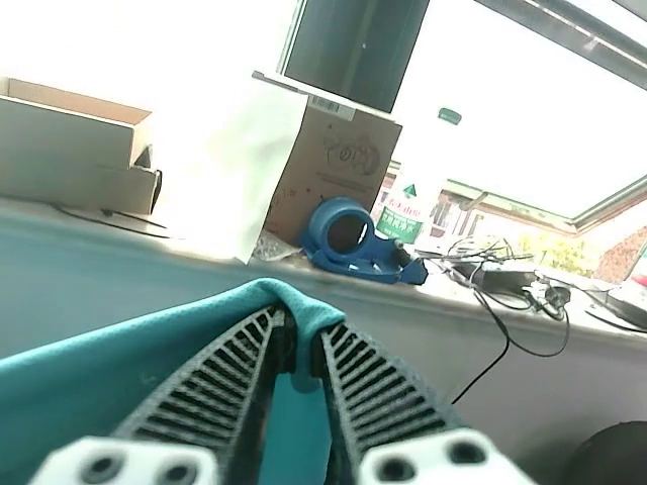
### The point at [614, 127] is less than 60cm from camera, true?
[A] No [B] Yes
A

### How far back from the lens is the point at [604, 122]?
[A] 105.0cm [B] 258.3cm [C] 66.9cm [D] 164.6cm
A

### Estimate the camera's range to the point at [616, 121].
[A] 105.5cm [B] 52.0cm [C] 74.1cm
A

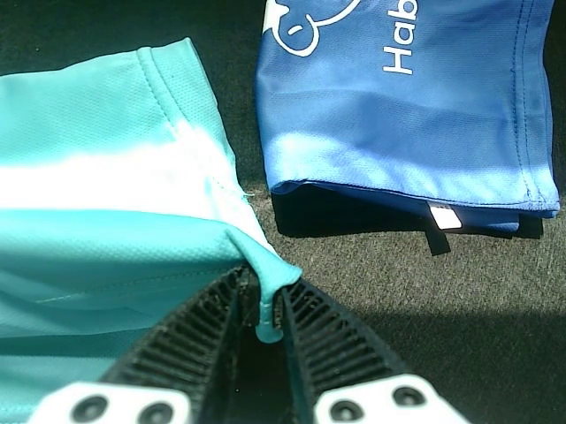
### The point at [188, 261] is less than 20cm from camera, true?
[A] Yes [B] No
A

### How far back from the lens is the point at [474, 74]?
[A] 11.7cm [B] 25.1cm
B

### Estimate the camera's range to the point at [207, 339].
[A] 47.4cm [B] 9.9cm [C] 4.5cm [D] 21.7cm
B

